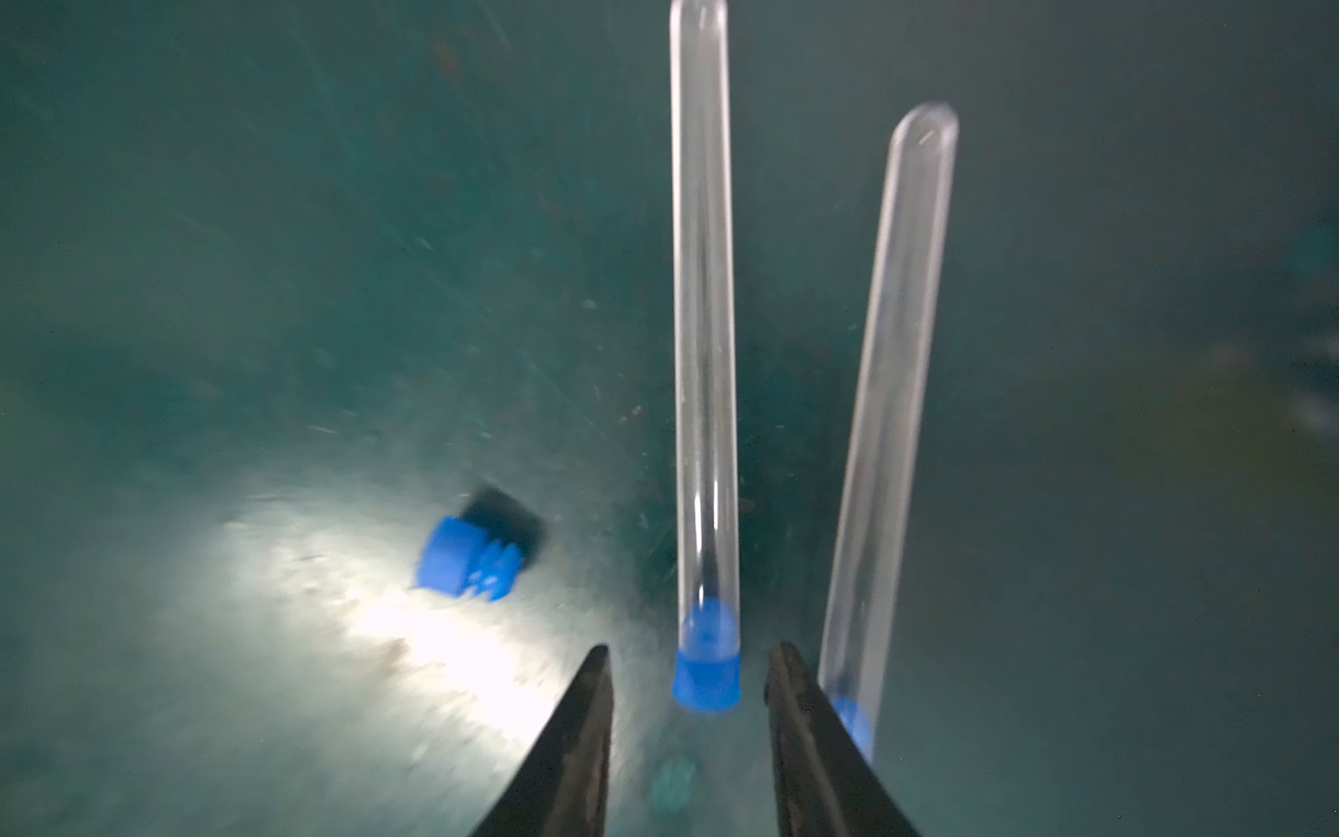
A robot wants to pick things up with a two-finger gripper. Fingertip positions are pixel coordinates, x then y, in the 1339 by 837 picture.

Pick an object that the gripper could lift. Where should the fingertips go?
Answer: [[463, 629], [500, 478]]

